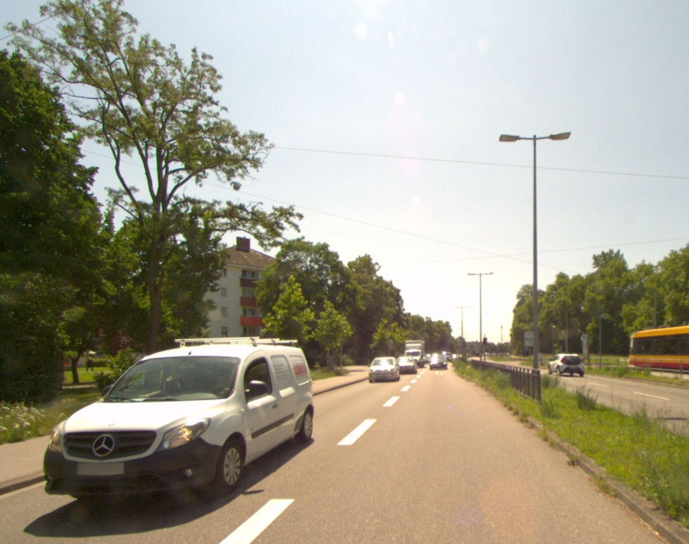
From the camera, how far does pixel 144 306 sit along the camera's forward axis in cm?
2635

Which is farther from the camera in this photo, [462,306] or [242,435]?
[462,306]

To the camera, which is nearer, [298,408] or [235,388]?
[235,388]

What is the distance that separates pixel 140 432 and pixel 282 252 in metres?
44.4

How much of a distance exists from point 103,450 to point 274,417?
87.4 inches

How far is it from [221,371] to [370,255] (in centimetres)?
7090

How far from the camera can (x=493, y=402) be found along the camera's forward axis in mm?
14047

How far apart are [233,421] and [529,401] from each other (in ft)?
29.8

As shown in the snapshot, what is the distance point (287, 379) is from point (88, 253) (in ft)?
56.5

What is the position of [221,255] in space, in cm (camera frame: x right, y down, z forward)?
(-414, -43, 1824)

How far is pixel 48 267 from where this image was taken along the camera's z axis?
1898cm

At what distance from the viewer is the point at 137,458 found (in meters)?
4.79

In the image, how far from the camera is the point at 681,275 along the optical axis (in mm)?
68502

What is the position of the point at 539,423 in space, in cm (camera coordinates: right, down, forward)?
(401, 304, 853)

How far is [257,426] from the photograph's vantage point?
6.17 m

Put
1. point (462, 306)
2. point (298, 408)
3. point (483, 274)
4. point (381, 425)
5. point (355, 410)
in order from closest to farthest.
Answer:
point (298, 408), point (381, 425), point (355, 410), point (483, 274), point (462, 306)

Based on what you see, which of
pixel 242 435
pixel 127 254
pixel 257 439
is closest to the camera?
pixel 242 435

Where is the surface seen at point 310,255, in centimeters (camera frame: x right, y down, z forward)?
(-284, -143, 5022)

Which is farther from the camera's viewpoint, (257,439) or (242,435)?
(257,439)

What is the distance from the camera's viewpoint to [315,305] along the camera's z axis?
5120 cm

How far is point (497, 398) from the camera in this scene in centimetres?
1427

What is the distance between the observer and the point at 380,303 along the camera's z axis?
69.0 m

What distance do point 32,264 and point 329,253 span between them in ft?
107
